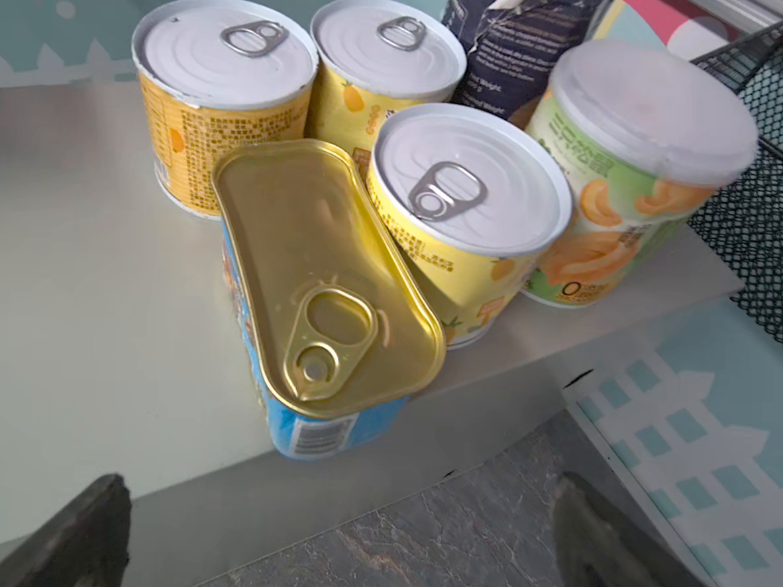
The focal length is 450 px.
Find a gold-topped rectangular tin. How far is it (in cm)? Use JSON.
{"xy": [346, 339], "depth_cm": 13.0}
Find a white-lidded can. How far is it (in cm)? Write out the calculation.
Location: (223, 55)
Endpoints: (148, 118), (310, 86)
Apparent size = √((310 − 148)² + (118 − 86)²) = 165 px
Real size ≈ 6.6 cm
Depth = focal length × real size / apparent size = 450 × 6.6 / 165 = 18.0 cm
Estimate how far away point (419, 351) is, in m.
0.13
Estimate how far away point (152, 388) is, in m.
0.16
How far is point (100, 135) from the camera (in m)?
0.23
